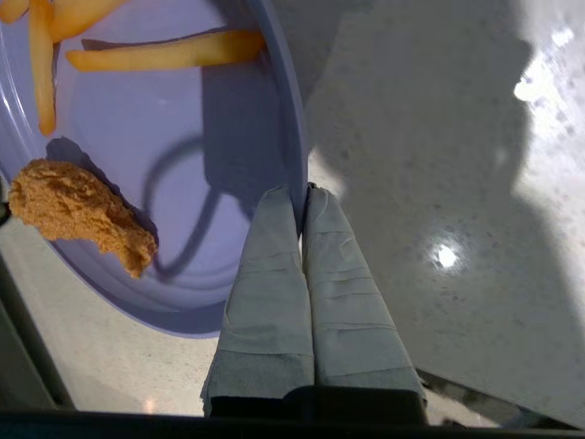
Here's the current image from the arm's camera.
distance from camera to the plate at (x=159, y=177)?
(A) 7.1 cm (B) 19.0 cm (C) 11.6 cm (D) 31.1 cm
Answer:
B
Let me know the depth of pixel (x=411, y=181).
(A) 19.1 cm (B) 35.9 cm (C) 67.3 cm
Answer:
A
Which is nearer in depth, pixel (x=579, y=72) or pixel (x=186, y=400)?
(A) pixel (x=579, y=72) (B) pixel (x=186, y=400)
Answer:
A
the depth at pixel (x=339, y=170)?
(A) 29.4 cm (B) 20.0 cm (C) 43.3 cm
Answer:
B
